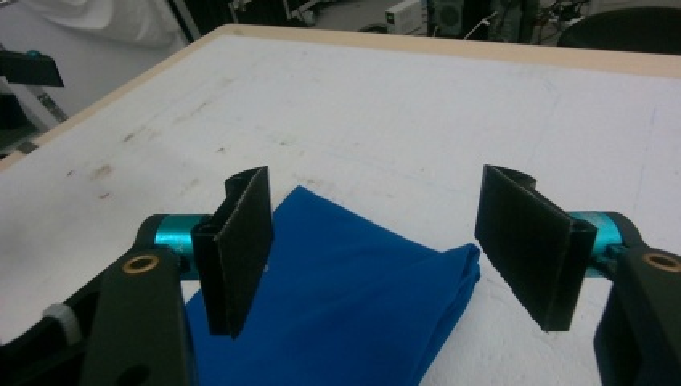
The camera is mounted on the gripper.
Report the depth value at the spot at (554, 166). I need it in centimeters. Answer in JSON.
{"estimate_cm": 27}
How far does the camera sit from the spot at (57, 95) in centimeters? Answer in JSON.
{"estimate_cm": 158}
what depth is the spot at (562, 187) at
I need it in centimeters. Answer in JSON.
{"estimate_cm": 26}
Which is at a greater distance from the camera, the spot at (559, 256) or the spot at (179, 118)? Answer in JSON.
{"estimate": "spot at (179, 118)"}
